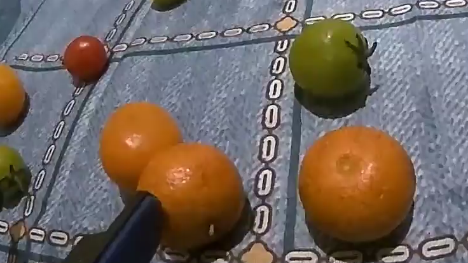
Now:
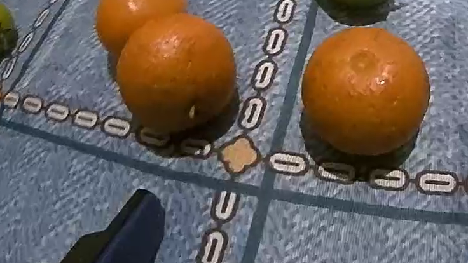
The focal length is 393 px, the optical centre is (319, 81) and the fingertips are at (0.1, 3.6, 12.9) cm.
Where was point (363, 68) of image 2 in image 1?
[348, 170]
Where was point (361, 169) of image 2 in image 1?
[367, 252]
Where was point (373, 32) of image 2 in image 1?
[353, 132]
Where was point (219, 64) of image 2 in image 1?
[230, 185]
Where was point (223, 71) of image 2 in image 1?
[234, 190]
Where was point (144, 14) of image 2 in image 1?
[145, 150]
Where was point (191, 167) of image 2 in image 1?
out of view
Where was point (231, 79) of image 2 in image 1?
[240, 194]
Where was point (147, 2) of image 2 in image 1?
[144, 138]
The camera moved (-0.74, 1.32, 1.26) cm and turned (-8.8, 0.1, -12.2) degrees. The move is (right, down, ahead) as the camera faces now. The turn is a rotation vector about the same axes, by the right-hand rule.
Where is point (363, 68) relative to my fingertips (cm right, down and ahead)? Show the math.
Match in image 1: (348, 170)
Lens distortion: small
Without the rotation = (348, 170) rotated by (8.8, -0.1, 12.2) degrees = (334, 113)
Parallax in y = 113 − 68 = 45 px
Pixels from centre = 113 − 81 = 32 px
Depth = (focal length × move down − pixels from centre × move ahead) / parallax = (393 × 1.32 − 32 × 1.26) / 45 = (518.76 − 40.32) / 45 = 478.44 / 45 = 10.6 cm
Right of the camera = (x − centre x) × depth / focal length = (363 − 319) × 10.6 / 393 = 1.2 cm
Down from the camera = (y − centre y) × depth / focal length = (68 − 81) × 10.6 / 393 = -0.4 cm
Offset = (right, down, depth) − fingertips = (1.2, -0.4, 10.6) − (0.1, 3.6, 12.9) = (1.1, -4.0, -2.3) cm
Would closing now pinch that exact spot? no
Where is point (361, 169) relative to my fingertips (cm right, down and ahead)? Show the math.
Match in image 1: (367, 252)
Lens distortion: large, but it has little effect on this depth
Without the rotation = (367, 252) rotated by (8.8, -0.1, 12.2) degrees = (335, 190)
Parallax in x = 335 − 361 = -26 px
Pixels from centre = 335 − 319 = 16 px
Depth = (focal length × move right − pixels from centre × move ahead) / parallax = (393 × (-0.74) − 16 × 1.26) / (-26) = (-290.82 − 20.16) / (-26) = -310.98 / (-26) = 12.0 cm
Right of the camera = (x − centre x) × depth / focal length = (361 − 319) × 12.0 / 393 = 1.3 cm
Down from the camera = (y − centre y) × depth / focal length = (169 − 81) × 12.0 / 393 = 2.7 cm
Offset = (right, down, depth) − fingertips = (1.3, 2.7, 12.0) − (0.1, 3.6, 12.9) = (1.2, -0.9, -0.9) cm
Would closing now pinch that exact spot? maybe
